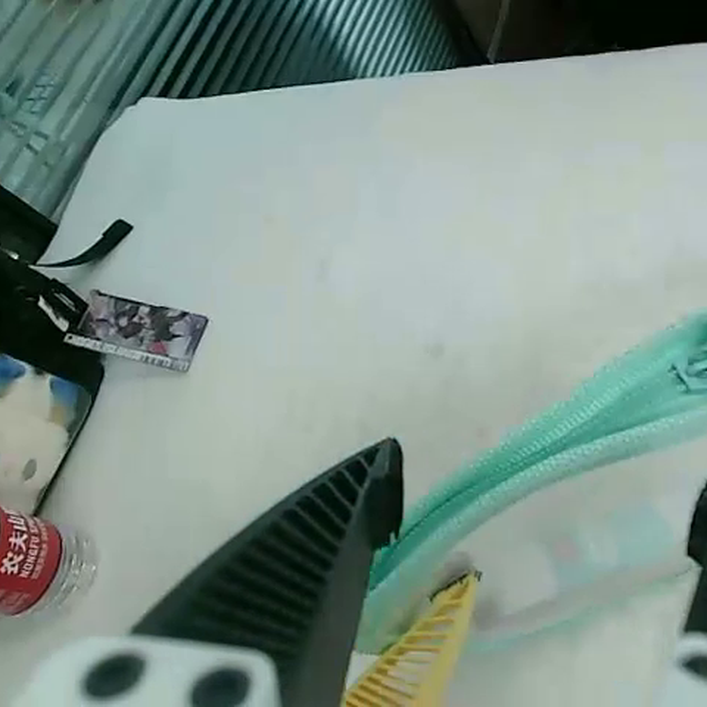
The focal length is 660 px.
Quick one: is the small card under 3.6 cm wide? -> No.
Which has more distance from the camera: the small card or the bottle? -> The small card.
